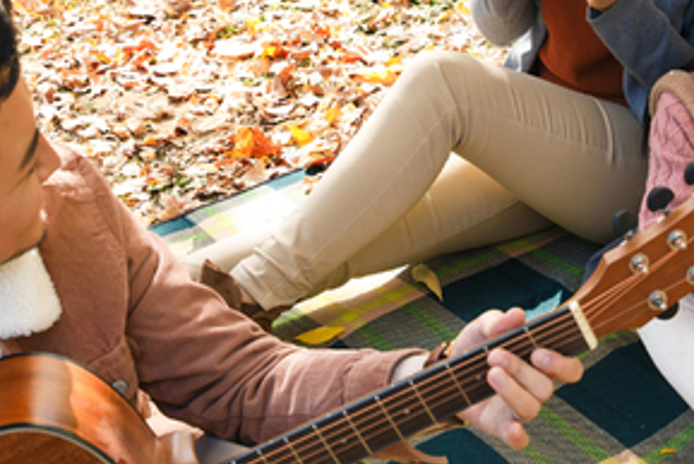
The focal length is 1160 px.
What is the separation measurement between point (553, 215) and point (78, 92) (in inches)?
87.9

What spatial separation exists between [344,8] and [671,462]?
276cm

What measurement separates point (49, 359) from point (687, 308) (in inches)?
59.9

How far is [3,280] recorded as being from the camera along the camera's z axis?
195cm

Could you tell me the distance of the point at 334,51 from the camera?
462cm

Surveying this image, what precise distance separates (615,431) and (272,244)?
3.15ft

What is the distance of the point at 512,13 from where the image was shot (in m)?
3.11

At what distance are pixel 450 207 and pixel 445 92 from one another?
45cm

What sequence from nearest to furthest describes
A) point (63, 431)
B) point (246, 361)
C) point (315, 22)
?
1. point (63, 431)
2. point (246, 361)
3. point (315, 22)

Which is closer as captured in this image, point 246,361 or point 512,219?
point 246,361

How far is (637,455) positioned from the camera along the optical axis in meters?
2.75

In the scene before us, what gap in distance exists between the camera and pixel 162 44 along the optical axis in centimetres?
485

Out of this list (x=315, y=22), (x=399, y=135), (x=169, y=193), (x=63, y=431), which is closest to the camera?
(x=63, y=431)

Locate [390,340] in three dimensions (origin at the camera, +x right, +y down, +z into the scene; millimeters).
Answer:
(115, 285, 3131)

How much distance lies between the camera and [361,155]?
292 cm

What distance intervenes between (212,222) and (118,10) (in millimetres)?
1856

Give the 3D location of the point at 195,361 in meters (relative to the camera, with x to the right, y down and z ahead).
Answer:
(-0.28, 0.24, 2.21)

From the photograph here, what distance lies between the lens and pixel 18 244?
6.04 ft

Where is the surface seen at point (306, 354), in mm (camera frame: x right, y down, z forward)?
(-76, 224, 2175)

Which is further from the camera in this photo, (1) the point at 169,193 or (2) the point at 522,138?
(1) the point at 169,193

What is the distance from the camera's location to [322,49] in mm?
4652

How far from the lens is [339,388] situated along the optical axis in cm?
208
